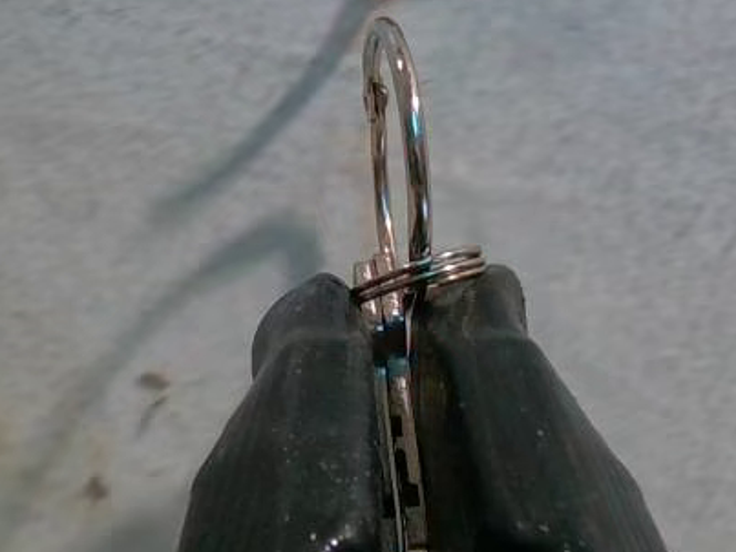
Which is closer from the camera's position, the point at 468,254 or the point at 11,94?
the point at 468,254

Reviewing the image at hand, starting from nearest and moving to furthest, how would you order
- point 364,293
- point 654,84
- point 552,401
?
point 552,401 < point 364,293 < point 654,84

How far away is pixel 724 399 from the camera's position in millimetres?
146

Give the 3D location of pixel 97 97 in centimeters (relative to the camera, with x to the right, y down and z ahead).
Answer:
(-6.0, -4.0, 15.8)

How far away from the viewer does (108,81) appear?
6.20 inches

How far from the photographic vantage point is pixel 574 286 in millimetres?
147

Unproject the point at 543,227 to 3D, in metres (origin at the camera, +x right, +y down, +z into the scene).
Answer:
(0.034, -0.010, 0.147)

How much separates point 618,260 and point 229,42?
3.57 inches

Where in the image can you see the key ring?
(395,145)

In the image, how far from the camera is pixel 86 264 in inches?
6.42

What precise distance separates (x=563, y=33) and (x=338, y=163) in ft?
0.165

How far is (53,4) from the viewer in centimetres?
15.7

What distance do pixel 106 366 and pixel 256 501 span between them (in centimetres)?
11.6

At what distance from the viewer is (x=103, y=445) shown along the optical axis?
0.167 m

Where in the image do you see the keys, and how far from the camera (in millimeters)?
(391, 384), 93 millimeters

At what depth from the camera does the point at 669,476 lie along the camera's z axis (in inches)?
5.85

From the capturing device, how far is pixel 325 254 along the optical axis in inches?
6.07

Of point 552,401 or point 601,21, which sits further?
point 601,21

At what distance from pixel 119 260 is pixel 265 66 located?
5.4cm
